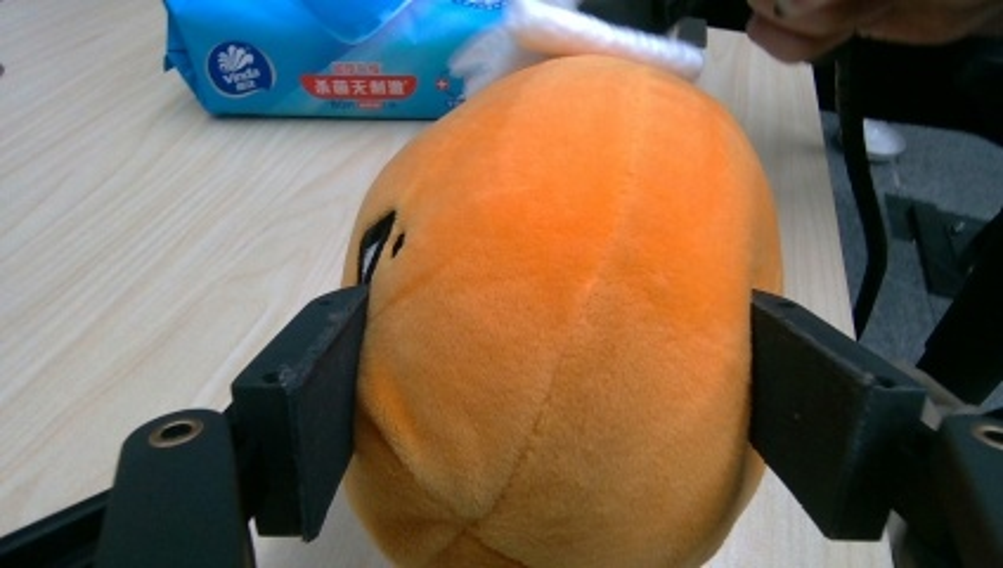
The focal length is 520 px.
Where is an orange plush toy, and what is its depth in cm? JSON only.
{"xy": [566, 242], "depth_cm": 7.4}
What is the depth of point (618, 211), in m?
0.077
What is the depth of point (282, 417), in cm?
6.5
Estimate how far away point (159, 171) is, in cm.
26.3
